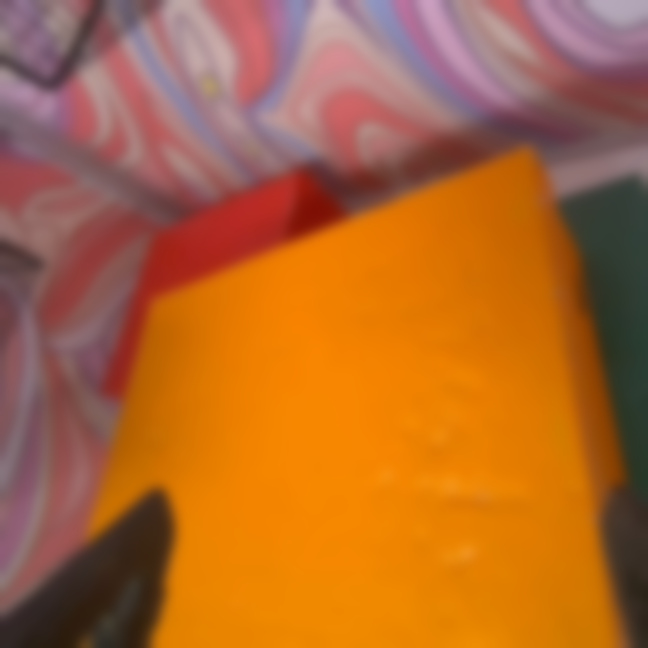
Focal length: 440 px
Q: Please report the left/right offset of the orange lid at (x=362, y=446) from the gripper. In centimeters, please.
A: left by 1.5 centimeters
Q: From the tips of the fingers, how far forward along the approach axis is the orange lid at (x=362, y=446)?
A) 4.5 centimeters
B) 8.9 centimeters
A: B
